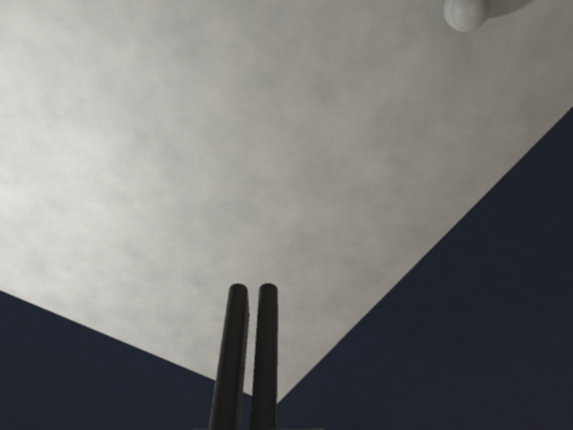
How far from the camera would you say the ball at pixel x=467, y=13 is? Report lengths in metres.

0.406

How far from the camera would you say point x=438, y=404 is? Report lengths in metres.

1.903

How far from the camera would you say point x=337, y=419 is? Report lengths in metres.

1.979

How far from the camera would you say point x=12, y=133 is? Report lengths in metres.

0.525

How far from the camera would you say point x=33, y=290 is? Report lengths in metres.

0.652

How far from the camera would you say point x=152, y=50 is? Report lengths in metres.

0.472

Is point x=437, y=411 at a shallower depth than point x=78, y=68?

no

how far away is point x=438, y=404 from point x=12, y=133
Report lengths in metres.

1.899

